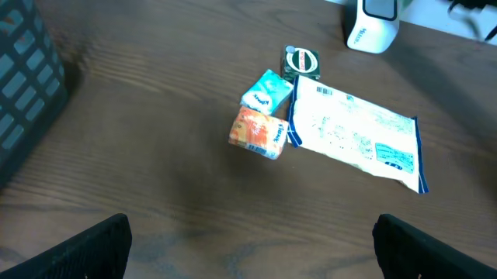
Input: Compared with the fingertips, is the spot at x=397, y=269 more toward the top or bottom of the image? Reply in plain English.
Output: The spot at x=397, y=269 is closer to the bottom edge than the fingertips.
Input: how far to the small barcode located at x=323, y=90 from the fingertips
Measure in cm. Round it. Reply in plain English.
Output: I'd put it at 33 centimetres.
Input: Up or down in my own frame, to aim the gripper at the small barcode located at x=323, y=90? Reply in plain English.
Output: It's down in the gripper's frame.
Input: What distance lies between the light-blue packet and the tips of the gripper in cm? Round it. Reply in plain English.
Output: Around 29 centimetres, I'd say.
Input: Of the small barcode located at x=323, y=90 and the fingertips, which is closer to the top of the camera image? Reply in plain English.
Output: The small barcode located at x=323, y=90 is nearer the top of the camera image than the fingertips.
